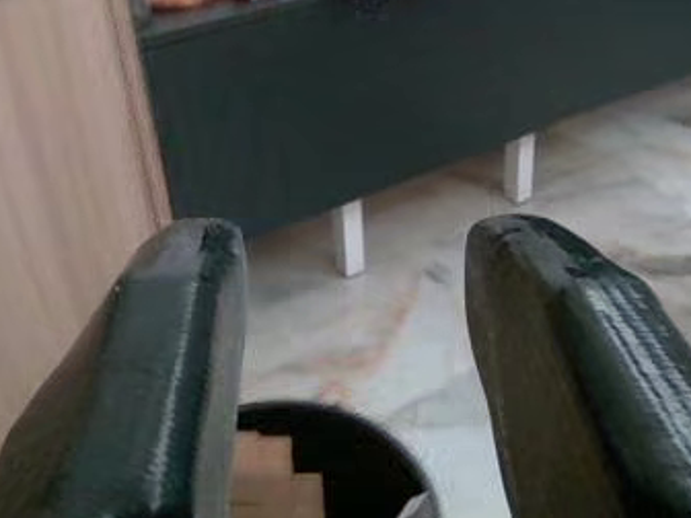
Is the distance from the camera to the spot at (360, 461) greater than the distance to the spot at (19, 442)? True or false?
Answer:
true
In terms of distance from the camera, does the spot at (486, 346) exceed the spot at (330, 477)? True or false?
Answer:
false
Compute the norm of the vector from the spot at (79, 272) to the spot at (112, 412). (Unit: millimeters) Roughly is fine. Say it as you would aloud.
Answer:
eight hundred thirty-six millimetres
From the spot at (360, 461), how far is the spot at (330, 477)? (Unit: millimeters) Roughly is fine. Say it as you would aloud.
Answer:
forty-four millimetres
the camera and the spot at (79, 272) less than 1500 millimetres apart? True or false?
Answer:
true
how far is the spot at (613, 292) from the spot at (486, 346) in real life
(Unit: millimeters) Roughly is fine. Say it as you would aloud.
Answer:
twenty-six millimetres
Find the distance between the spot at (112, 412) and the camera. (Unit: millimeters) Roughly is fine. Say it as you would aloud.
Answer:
sixty-two millimetres
